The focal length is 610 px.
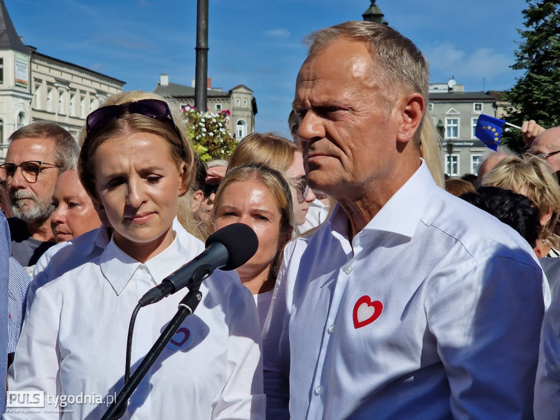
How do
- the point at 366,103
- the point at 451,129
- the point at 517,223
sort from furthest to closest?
the point at 451,129
the point at 517,223
the point at 366,103

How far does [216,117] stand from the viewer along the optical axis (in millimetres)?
8156

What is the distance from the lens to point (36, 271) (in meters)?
2.91

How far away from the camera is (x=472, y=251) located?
1.77 metres

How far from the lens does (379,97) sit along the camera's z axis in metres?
2.08

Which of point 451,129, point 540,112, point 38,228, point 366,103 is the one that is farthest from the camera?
point 451,129

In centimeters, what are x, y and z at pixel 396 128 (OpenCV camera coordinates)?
(40, -28, 212)

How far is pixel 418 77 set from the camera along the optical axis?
7.20 ft

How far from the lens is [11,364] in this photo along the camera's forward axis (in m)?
2.29

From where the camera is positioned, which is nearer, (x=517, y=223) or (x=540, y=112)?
(x=517, y=223)

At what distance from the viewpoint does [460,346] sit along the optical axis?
1.71 meters

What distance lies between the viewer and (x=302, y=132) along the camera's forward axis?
2.11m

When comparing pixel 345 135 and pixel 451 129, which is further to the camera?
pixel 451 129

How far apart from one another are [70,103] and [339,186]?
2612 inches

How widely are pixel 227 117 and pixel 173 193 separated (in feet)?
23.6

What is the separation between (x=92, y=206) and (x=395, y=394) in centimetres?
280

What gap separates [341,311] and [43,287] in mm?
1152

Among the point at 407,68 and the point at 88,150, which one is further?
the point at 88,150

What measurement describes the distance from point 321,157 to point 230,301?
70cm

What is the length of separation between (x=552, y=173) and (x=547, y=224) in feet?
2.30

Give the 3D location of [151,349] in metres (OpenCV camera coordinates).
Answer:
(-0.35, 0.38, 1.69)

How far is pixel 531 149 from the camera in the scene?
5848 millimetres

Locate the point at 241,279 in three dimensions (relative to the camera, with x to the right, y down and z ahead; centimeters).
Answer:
(-20, 37, 329)
